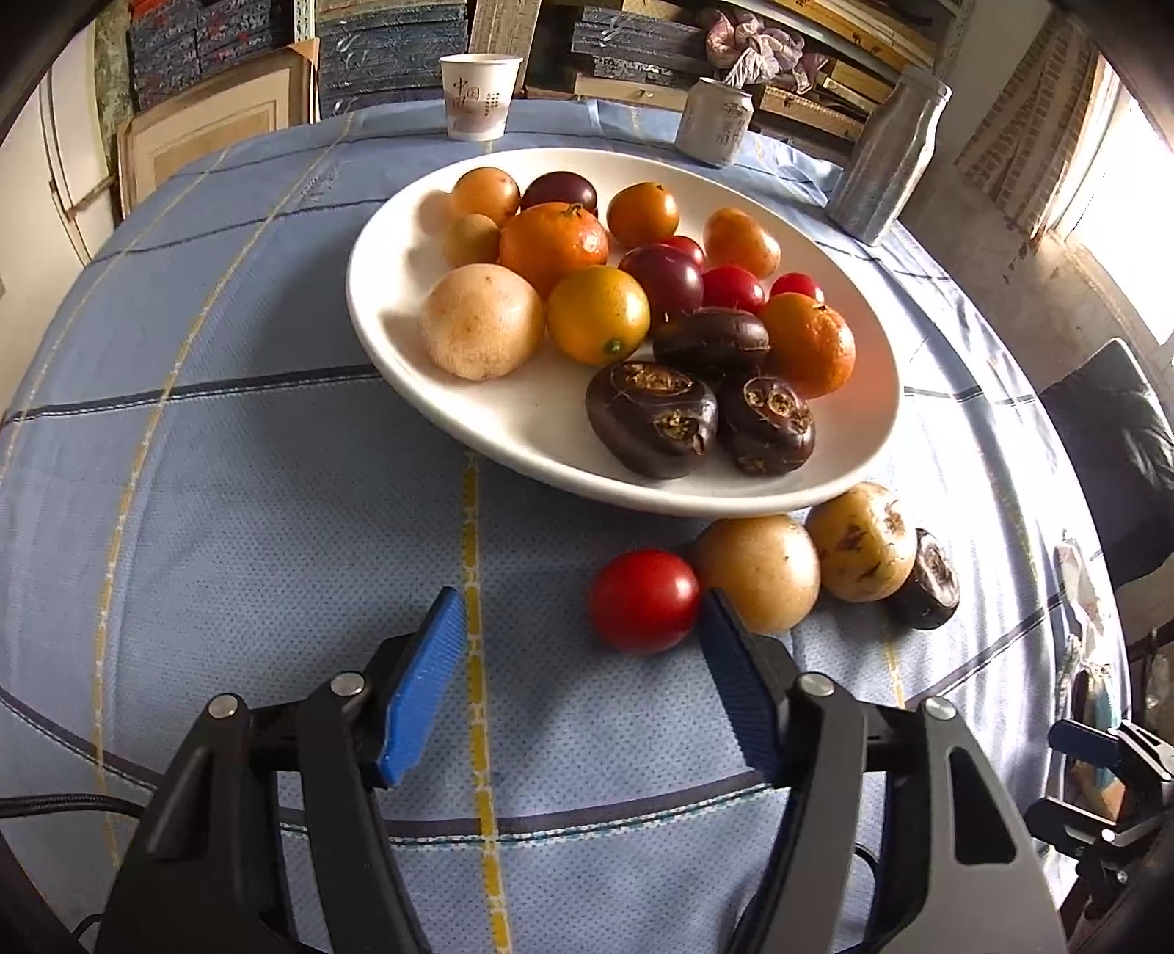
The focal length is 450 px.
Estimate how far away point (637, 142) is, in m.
0.358
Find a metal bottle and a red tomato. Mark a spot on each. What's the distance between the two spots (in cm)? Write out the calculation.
Metal bottle: pixel (888, 162), depth ≈ 26.5 cm
Red tomato: pixel (644, 600), depth ≈ 10.9 cm
Offset in the image plane ≈ 42.9 cm
Depth offset = 26.5 − 10.9 = 15.6 cm
Total distance = √(offset in the image plane² + depth offset²) = √(42.9² + 15.6²) = 45.6 cm
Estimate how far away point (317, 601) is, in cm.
12.0
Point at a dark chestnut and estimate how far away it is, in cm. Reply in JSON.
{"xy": [929, 580], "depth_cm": 13.4}
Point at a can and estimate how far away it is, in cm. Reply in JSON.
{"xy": [716, 122], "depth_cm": 30.8}
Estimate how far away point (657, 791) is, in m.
0.109
